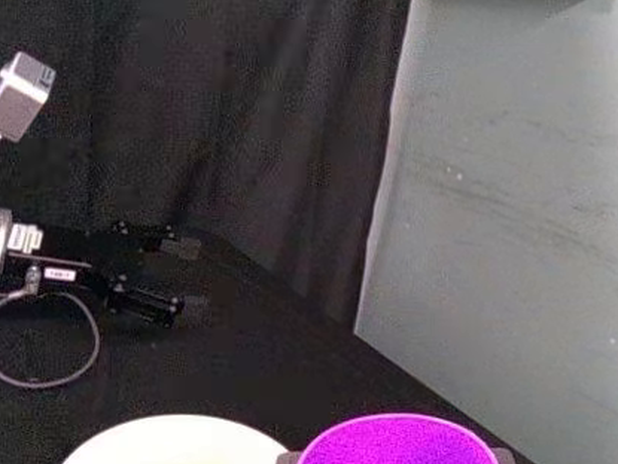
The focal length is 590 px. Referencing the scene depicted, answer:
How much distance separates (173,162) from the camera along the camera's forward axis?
96.1 centimetres

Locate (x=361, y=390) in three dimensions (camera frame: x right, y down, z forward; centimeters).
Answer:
(5.3, 16.0, 58.2)

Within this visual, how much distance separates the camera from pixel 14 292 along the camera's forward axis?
470mm

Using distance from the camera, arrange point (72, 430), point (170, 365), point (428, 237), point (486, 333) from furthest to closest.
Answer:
point (428, 237), point (486, 333), point (170, 365), point (72, 430)

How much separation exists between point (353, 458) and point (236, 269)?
0.699m

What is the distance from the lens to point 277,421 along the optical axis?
0.515 meters

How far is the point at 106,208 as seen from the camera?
0.939 metres

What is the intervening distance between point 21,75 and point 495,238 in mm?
686

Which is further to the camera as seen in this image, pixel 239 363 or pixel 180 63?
pixel 180 63

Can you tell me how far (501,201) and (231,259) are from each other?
0.414 metres

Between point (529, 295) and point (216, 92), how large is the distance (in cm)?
57.4

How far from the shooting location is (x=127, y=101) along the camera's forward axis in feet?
2.954

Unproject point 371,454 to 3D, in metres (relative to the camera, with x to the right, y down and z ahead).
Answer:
(0.017, 0.061, 0.157)

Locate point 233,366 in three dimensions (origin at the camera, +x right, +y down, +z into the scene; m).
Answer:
(-0.076, 0.136, 0.592)

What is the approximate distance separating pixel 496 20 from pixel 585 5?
5.62 inches

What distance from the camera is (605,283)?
0.742m

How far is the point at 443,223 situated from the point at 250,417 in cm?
55.5

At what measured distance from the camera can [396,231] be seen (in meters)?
1.048

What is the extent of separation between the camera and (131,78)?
892 millimetres

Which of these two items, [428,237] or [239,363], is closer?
[239,363]

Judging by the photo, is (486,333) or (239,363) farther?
(486,333)

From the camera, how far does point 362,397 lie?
0.570 m

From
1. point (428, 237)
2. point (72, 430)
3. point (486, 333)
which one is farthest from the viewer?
point (428, 237)
